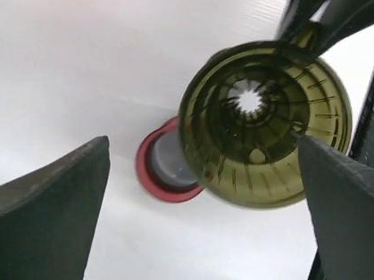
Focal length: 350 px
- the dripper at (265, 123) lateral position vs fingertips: Right by 4.5 centimeters.
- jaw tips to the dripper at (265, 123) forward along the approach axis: 7.1 centimeters.
